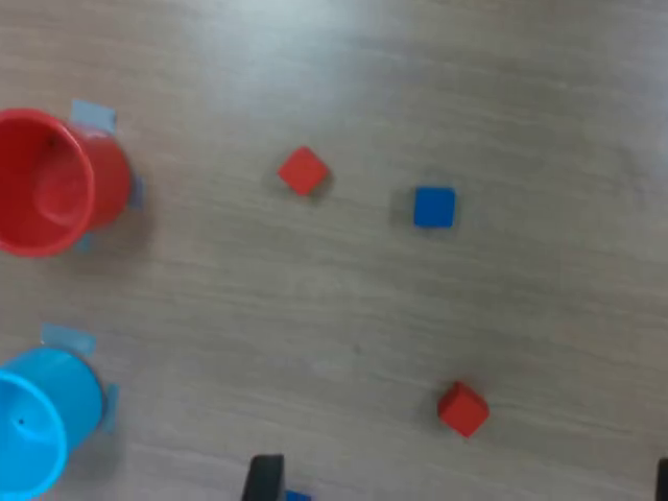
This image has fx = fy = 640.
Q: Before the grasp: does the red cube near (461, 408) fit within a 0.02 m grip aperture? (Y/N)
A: N
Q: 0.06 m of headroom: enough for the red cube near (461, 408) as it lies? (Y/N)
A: Y
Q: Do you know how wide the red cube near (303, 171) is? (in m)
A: 0.027
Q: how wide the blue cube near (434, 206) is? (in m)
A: 0.026
